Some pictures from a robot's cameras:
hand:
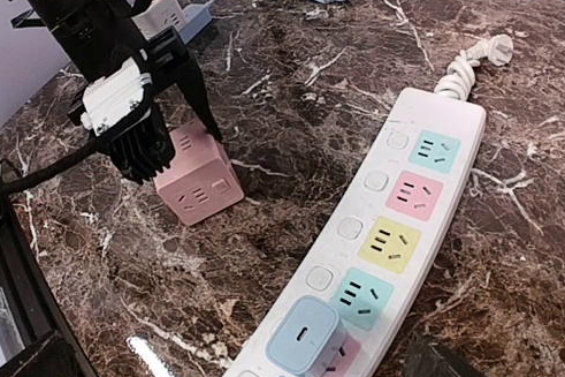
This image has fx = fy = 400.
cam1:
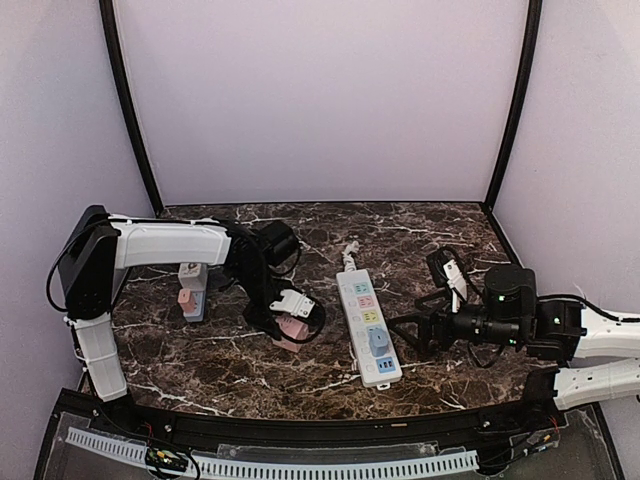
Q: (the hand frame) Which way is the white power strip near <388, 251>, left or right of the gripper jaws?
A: right
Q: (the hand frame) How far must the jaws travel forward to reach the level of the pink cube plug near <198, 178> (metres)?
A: 0.215 m
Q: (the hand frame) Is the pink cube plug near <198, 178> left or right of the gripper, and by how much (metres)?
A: left 0.034 m
